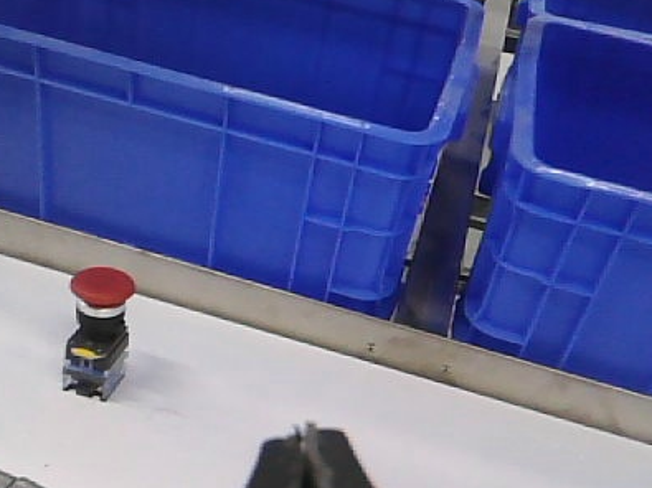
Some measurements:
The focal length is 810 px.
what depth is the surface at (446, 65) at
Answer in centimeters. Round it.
around 75 cm
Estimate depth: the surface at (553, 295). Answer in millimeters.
around 533 mm
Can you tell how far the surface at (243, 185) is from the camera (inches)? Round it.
around 22 in
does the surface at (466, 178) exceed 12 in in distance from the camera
yep
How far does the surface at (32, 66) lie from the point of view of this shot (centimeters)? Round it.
around 55 cm
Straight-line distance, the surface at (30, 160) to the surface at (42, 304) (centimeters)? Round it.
around 11 cm
